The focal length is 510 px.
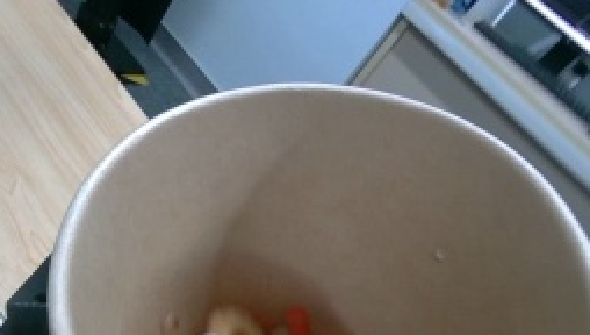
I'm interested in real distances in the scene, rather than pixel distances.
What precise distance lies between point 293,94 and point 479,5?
173.6 centimetres

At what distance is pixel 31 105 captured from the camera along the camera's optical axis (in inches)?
17.96

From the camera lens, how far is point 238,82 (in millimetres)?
1767

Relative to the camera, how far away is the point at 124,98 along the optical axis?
1.797 ft

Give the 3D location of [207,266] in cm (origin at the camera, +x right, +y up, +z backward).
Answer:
(-2.1, -2.4, -11.8)

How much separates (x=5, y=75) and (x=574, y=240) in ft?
1.67

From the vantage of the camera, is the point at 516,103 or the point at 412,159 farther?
the point at 516,103

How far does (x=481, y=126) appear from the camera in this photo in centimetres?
136.7

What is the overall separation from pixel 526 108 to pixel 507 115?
0.170 feet

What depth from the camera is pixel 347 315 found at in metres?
0.13

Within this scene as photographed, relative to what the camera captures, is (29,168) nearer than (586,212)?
Yes

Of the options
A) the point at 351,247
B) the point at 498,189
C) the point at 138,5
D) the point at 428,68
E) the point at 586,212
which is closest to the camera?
the point at 498,189

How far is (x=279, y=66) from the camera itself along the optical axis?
1.66 meters

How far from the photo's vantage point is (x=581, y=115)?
4.832 ft

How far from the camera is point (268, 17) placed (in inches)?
65.09

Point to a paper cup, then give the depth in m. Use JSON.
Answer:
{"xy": [331, 280], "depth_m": 0.132}

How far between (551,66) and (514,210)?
1.84 meters

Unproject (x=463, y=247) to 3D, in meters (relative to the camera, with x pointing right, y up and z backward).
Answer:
(0.031, -0.015, -0.096)
